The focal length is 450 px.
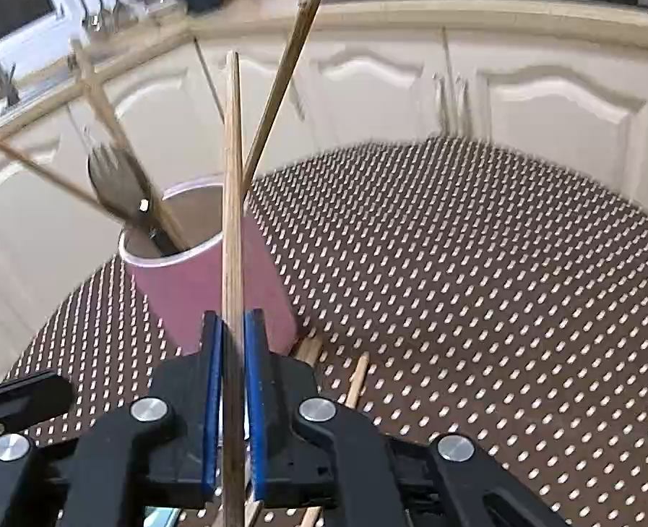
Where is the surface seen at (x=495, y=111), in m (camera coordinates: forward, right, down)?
(0.669, 0.292, -0.236)

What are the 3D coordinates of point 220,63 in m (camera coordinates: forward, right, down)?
(1.119, -0.271, -0.548)

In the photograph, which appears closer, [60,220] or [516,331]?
[516,331]

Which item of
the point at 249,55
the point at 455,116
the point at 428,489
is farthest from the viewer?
the point at 249,55

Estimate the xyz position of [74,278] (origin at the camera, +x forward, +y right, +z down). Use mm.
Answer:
(1149, -713, 58)

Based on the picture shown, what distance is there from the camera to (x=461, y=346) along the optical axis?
0.269 meters

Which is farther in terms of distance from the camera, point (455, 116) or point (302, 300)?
point (455, 116)

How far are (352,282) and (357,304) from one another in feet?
0.077

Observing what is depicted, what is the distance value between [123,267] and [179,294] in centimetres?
20.4

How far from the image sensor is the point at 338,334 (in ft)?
0.979

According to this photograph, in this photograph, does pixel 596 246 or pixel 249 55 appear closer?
pixel 596 246

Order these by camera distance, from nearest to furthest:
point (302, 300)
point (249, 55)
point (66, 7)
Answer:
point (302, 300) < point (249, 55) < point (66, 7)

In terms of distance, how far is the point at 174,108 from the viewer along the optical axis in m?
1.189

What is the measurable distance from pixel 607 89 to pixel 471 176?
1.077ft

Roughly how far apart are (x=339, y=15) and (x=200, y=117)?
0.655 metres

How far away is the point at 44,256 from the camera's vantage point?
1.056m

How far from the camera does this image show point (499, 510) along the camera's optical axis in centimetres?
6.4

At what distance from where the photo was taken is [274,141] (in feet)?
3.858

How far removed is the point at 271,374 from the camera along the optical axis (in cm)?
9.5

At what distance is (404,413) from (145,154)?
115.4 cm

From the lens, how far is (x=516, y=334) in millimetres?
265

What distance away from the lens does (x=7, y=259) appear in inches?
38.54

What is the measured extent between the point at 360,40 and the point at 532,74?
33.8 centimetres
